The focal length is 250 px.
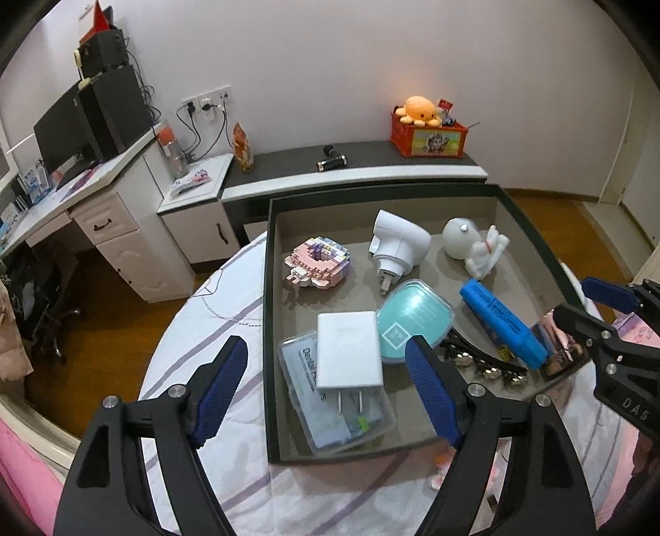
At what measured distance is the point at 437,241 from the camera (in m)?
0.270

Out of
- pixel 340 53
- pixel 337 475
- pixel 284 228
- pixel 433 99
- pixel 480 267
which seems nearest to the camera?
pixel 337 475

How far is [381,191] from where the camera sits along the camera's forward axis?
0.256 metres

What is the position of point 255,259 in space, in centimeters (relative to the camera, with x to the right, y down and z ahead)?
(-7.6, -1.4, 27.8)

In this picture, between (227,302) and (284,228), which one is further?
(284,228)

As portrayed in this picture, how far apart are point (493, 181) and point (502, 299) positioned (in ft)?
5.494

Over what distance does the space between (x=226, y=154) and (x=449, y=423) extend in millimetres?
1324

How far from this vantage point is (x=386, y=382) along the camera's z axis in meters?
0.182

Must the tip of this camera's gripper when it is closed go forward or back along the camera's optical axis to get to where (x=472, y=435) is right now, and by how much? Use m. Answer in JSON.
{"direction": "back", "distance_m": 0.080}

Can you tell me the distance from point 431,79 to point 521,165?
38.51 inches

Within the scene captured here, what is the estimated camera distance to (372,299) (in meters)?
0.231

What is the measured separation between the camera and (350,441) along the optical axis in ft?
0.440

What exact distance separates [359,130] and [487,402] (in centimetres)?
129.4

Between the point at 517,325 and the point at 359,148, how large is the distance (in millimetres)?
1126

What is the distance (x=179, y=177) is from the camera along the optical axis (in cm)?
102.5

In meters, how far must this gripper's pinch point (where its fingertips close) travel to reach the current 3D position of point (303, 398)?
0.054

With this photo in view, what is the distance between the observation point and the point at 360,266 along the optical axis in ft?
0.841

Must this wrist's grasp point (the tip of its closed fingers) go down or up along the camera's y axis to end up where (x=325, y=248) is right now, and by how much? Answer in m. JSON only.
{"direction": "up", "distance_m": 0.057}

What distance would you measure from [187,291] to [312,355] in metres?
1.145

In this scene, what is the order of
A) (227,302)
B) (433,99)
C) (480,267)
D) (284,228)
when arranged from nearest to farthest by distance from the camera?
(480,267)
(227,302)
(284,228)
(433,99)

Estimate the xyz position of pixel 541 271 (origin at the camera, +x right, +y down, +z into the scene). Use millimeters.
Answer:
(232, 0, 197)

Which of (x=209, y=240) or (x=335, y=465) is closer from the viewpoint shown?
(x=335, y=465)

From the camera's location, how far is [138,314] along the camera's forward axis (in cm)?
109.4

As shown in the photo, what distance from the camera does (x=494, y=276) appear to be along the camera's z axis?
233 millimetres

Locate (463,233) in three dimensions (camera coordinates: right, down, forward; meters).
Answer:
(0.136, -0.037, 0.218)

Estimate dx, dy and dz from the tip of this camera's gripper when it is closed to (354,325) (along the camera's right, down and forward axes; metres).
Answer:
(0.020, -0.001, 0.026)

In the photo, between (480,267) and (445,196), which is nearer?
(480,267)
